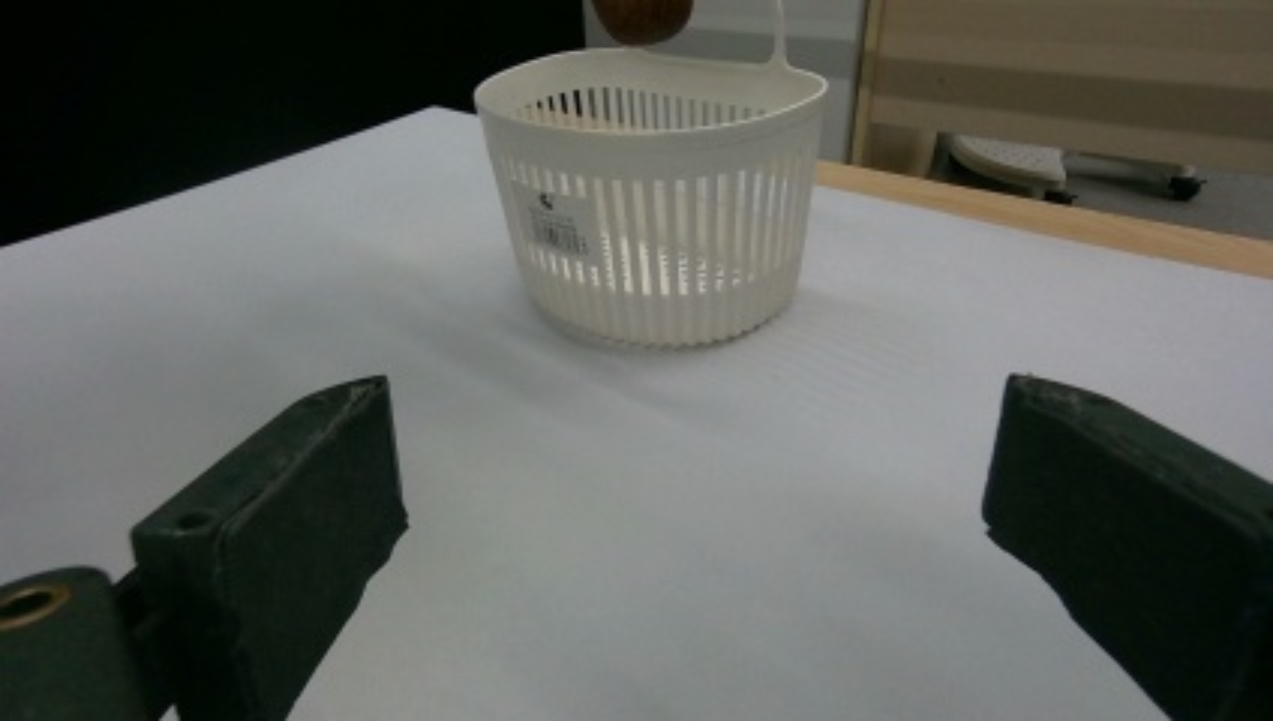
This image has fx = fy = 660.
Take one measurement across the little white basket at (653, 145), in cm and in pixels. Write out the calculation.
True size ≈ 13.8 cm
Opposite edges: (509, 228), (815, 154)
Size in pixels = √((815 - 509)² + (228 - 154)²) = 315 px
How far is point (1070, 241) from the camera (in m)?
0.356
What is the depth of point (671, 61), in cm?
33.8
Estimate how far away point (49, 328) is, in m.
0.351
